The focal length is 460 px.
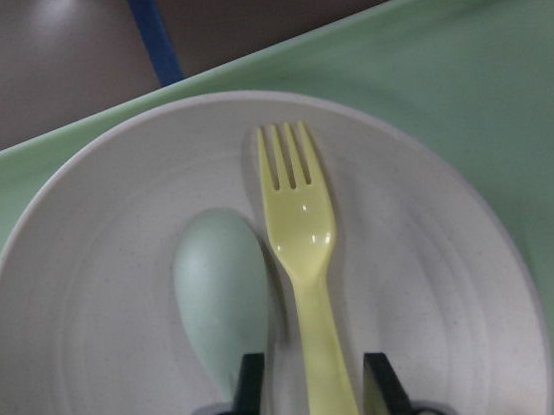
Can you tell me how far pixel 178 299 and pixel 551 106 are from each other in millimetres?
157

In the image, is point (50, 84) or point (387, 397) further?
point (50, 84)

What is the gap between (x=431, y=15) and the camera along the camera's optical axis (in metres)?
0.175

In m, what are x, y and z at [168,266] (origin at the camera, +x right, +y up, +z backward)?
(-0.043, -0.023, -0.184)

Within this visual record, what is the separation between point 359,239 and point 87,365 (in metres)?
0.120

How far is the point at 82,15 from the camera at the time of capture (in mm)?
190

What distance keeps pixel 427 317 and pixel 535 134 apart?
8.0 cm

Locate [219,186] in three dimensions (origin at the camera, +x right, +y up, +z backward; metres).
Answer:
(-0.022, 0.008, -0.181)

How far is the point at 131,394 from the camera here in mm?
187

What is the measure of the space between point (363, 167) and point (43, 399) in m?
0.154

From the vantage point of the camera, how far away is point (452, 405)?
0.568 ft

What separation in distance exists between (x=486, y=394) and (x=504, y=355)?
1.7cm

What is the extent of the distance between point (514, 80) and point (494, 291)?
7.9 cm

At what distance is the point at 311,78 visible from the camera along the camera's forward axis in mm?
181

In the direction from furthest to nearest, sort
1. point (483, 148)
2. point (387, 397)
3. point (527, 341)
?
point (483, 148) > point (527, 341) > point (387, 397)

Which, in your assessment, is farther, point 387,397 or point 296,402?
point 296,402

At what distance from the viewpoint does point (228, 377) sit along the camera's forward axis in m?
0.170

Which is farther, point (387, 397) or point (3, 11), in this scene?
point (3, 11)

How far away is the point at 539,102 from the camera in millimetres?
173

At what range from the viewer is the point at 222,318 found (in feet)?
0.551

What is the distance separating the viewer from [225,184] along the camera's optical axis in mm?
180

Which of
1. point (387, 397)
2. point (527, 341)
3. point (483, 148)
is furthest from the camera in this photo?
point (483, 148)

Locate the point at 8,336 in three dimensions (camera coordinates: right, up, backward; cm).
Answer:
(-10.0, -4.8, -17.2)
